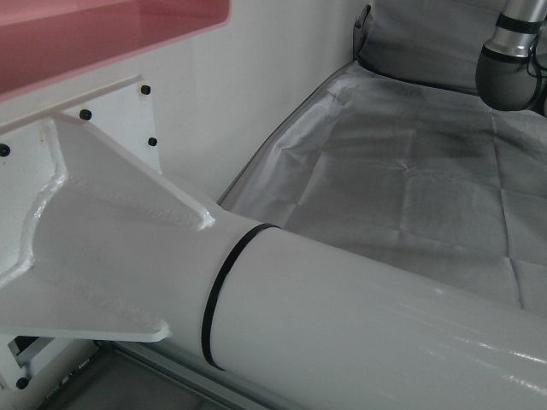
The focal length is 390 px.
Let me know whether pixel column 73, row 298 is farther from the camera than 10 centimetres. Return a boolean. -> True
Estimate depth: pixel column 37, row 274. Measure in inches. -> 13.8 inches.
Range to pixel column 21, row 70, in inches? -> 9.4 inches.
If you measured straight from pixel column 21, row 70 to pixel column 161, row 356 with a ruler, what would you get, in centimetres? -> 36.0 centimetres.
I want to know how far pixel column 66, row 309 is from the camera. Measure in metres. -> 0.320 metres.
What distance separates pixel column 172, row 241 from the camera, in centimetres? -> 31.2 centimetres.
